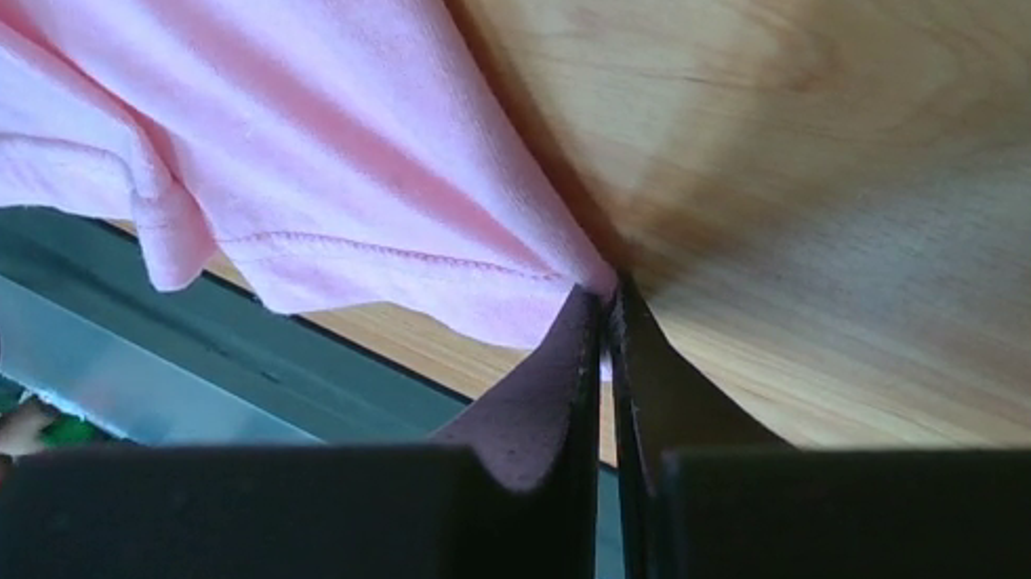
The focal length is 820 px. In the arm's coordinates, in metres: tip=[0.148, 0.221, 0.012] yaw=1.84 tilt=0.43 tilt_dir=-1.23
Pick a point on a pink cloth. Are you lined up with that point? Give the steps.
Pink cloth: pixel (207, 45)
Going straight down, the gripper lands at: (611, 297)
Gap right in the picture ≈ -0.062 m
Gap up in the picture ≈ 0.047 m
Picture right, in the arm's axes = (cos(yaw), sin(yaw)) = (cos(1.84), sin(1.84)) = (-0.266, 0.964)
Picture up, in the arm's axes = (-sin(yaw), cos(yaw)) = (-0.964, -0.266)
Move = gap right · picture right + gap up · picture up = -0.062 · (-0.266, 0.964) + 0.047 · (-0.964, -0.266) = (-0.029, -0.072) m
Target = tip + move = (0.148, 0.221) + (-0.029, -0.072) = (0.119, 0.149) m
Distance to move = √((-0.029)² + (-0.072)²) = 0.078 m
Lined up (within 0.02 m)? 0.078 ≥ 0.02, so no
